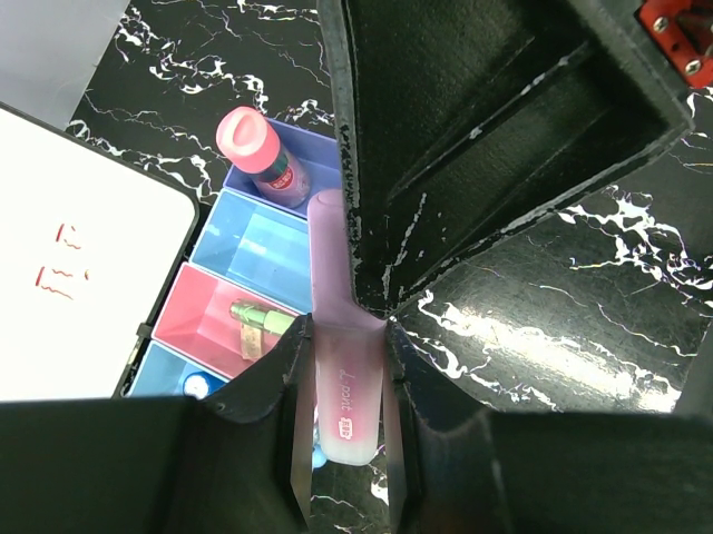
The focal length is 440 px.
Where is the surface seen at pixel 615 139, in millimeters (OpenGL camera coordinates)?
(48, 24, -79)

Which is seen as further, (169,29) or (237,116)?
(169,29)

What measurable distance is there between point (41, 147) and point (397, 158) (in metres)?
0.42

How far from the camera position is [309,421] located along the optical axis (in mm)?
110

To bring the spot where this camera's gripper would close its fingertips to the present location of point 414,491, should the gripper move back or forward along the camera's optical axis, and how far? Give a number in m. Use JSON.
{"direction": "back", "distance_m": 0.076}

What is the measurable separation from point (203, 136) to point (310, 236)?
1.378 ft

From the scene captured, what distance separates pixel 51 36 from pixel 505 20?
575mm

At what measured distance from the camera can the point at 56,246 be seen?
0.40 meters

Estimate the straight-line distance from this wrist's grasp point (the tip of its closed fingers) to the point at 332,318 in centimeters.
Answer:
2.2

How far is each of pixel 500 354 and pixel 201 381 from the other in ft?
0.87

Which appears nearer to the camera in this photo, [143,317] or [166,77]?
[143,317]

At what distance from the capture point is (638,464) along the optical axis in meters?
0.03

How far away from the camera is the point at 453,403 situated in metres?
0.08

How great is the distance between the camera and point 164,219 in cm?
43.1

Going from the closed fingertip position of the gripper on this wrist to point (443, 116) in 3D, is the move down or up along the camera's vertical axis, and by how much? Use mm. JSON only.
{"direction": "up", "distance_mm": 50}

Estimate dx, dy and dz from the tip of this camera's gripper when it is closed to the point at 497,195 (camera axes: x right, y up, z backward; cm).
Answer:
(3.3, 3.6, 5.3)

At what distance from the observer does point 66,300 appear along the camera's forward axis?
0.40m

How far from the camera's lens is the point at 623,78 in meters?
0.07

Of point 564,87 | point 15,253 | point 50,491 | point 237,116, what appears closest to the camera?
point 50,491

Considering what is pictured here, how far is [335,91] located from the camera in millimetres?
78

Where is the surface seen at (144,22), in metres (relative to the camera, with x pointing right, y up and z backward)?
(-0.257, 0.299, -0.517)

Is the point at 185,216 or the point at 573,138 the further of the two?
the point at 185,216

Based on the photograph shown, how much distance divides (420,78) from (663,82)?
0.04 metres

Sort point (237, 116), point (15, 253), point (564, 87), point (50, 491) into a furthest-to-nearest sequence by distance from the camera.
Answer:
point (15, 253) → point (237, 116) → point (564, 87) → point (50, 491)

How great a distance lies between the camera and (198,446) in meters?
0.04

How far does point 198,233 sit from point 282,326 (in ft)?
0.48

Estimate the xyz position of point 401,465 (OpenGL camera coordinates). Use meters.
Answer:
(0.009, -0.041, -0.092)
